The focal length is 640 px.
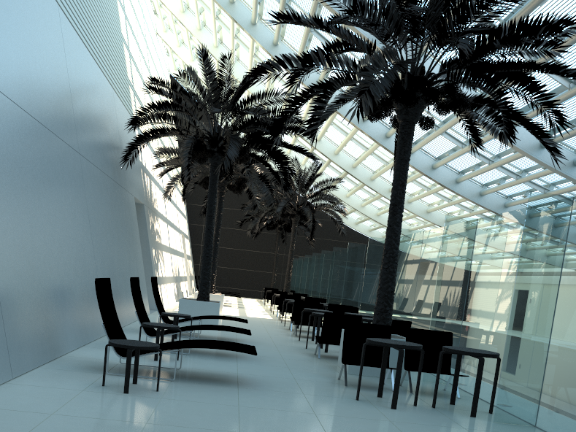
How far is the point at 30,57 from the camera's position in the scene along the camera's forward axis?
9.52m

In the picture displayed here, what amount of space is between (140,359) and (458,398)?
15.0ft

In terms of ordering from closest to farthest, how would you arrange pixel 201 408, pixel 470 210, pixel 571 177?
1. pixel 201 408
2. pixel 571 177
3. pixel 470 210

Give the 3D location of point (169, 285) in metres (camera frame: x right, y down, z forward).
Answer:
(-4.51, 2.60, 24.16)

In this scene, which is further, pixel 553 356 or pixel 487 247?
pixel 487 247

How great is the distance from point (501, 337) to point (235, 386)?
3691 millimetres

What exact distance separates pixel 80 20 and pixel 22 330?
8.61 meters

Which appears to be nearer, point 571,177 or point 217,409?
point 217,409

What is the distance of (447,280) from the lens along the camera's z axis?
10.2 meters

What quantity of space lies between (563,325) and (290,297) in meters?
15.5

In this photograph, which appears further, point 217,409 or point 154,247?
point 154,247

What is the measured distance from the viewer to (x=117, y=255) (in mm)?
14040

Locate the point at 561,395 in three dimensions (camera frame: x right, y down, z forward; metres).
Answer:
(2.99, 1.94, 6.83)

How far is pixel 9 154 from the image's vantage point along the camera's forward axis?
7.79 meters

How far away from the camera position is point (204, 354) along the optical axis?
10397mm

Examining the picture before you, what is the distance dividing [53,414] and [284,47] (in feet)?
62.5

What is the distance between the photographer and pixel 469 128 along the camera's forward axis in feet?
41.0

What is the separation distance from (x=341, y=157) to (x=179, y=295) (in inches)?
363

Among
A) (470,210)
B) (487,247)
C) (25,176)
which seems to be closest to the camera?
(25,176)

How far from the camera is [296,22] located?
10.6 meters

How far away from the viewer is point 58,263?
909cm

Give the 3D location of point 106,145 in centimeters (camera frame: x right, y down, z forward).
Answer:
(-405, -153, 1469)

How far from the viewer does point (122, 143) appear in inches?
677
